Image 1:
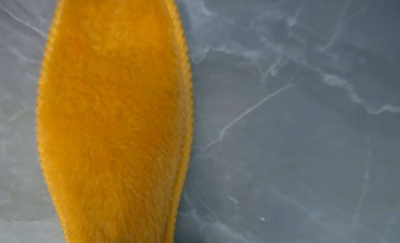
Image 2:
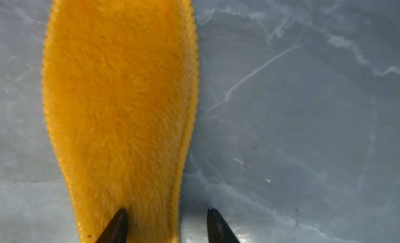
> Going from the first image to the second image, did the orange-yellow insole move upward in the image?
yes
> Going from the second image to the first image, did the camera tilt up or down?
up
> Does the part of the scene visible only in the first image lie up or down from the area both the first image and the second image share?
up
